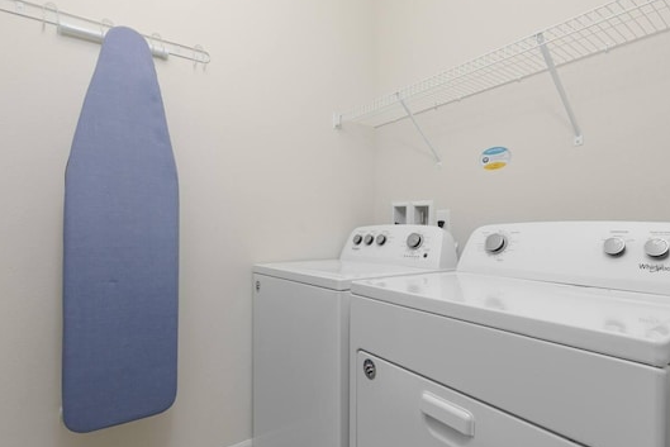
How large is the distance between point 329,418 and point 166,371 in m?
0.61

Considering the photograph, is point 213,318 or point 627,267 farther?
point 213,318

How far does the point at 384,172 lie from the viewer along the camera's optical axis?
6.63 ft

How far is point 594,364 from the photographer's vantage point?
0.52m

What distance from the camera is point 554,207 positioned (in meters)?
1.30

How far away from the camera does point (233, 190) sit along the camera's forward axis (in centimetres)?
155

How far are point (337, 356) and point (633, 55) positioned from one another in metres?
1.32

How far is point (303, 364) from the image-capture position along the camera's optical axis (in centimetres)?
119

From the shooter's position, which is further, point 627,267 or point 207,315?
point 207,315

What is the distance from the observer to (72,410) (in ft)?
3.47

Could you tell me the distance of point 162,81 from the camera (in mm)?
1396

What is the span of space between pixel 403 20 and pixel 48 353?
216 centimetres

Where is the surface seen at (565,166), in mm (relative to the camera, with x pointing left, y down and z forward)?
(-827, -203, 1275)

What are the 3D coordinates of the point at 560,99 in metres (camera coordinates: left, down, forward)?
(-0.81, -0.44, 1.28)

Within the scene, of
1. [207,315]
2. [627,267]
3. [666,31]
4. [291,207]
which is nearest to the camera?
[627,267]

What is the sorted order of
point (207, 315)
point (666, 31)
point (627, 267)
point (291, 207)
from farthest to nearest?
1. point (291, 207)
2. point (207, 315)
3. point (666, 31)
4. point (627, 267)

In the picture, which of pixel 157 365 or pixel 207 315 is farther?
pixel 207 315

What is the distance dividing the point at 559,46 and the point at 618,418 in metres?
1.27

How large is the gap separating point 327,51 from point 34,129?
1.34m

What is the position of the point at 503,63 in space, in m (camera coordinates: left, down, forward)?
(-0.66, -0.62, 1.39)

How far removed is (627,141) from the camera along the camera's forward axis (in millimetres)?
1137

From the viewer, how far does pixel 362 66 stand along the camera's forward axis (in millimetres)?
2045

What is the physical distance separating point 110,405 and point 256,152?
3.65 ft
